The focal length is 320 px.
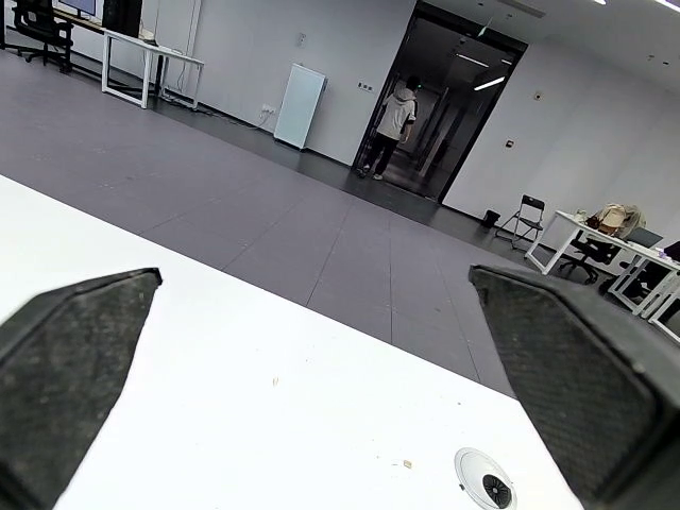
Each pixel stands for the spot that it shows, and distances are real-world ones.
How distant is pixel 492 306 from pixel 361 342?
12.89 inches

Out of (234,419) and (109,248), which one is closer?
(234,419)

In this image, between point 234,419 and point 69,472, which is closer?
point 69,472

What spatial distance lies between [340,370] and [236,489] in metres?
0.154

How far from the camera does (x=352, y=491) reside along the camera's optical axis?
9.90 inches

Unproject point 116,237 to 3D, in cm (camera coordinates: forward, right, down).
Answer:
(41.0, -27.4, -3.3)

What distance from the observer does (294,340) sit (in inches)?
14.39

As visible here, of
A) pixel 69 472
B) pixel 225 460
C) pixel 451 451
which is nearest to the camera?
pixel 69 472

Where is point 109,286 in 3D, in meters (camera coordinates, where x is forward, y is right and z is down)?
(0.077, -0.053, 0.005)

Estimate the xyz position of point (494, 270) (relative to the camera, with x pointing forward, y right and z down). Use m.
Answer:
(0.088, 0.044, 0.002)

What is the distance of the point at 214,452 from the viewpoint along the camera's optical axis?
239 millimetres

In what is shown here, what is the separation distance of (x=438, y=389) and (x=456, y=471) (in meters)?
0.095

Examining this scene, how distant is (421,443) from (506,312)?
11.18 inches

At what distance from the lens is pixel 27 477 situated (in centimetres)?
5.2

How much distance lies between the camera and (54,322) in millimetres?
61

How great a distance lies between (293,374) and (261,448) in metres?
0.081

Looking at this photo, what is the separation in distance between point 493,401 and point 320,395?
0.233 meters

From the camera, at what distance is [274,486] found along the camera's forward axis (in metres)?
0.235

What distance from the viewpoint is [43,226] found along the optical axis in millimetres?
379

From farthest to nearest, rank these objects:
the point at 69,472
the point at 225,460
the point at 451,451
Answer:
the point at 451,451
the point at 225,460
the point at 69,472

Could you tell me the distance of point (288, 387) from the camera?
1.020ft

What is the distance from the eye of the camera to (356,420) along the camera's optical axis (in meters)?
0.307

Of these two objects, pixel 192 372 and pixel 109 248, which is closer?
pixel 192 372
